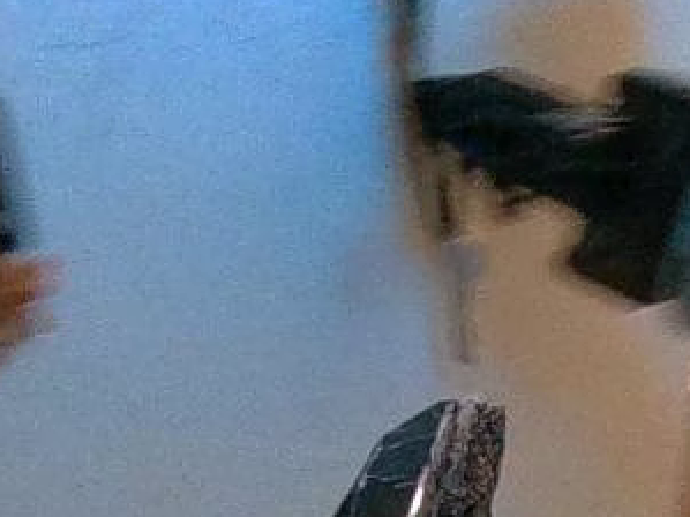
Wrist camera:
Q1. checking depth order, the surface at x=409, y=513 or the surface at x=24, y=255 nearer the camera?
A1. the surface at x=409, y=513

Q2. Is the separation between the surface at x=45, y=377 and the camera under 6.8 in? Yes or no?
A2. no

Q3. Less than 6.9 in from the camera: is that where the surface at x=261, y=40 is? Yes or no?
A3. no

